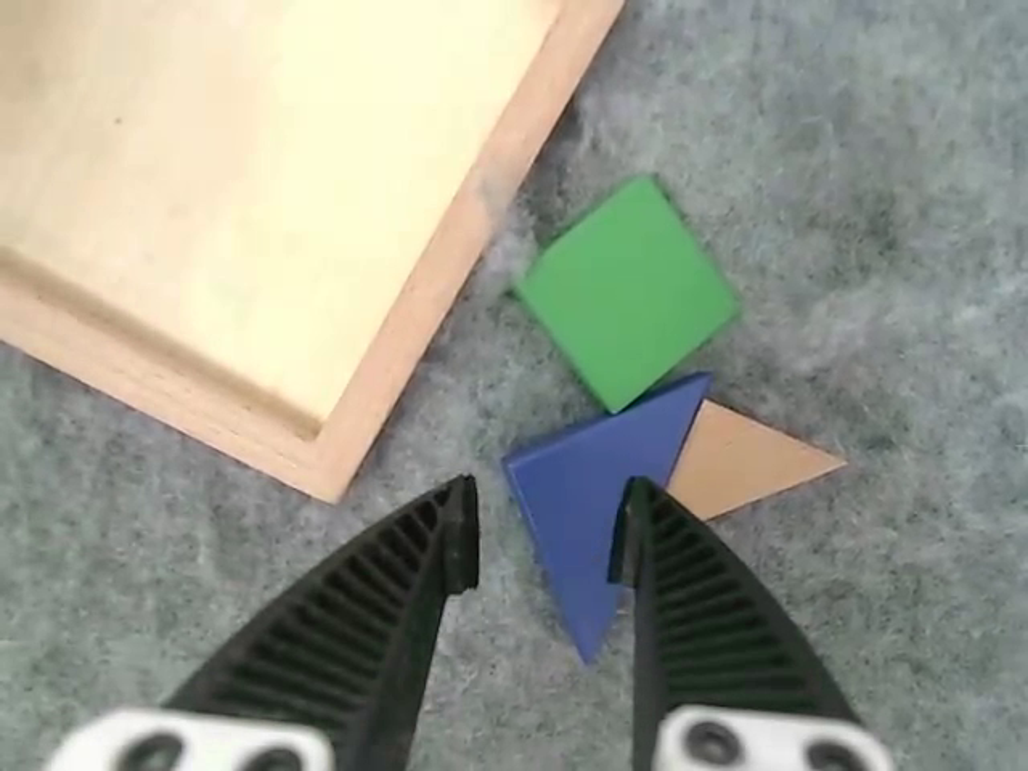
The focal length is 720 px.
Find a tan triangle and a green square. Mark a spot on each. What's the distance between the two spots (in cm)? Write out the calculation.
Tan triangle: at (736, 461), depth ≈ 15.6 cm
Green square: at (630, 296), depth ≈ 15.1 cm
Gap in the image plane ≈ 4.2 cm
Depth gap = 15.6 − 15.1 = 0.5 cm
Distance = √(gap in the image plane² + depth gap²) = √(4.2² + 0.5²) = 4.2 cm
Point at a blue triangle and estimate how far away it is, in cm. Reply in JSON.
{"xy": [569, 477], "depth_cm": 15.3}
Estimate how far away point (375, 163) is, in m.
0.149
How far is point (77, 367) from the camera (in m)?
0.141
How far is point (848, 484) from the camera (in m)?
0.167
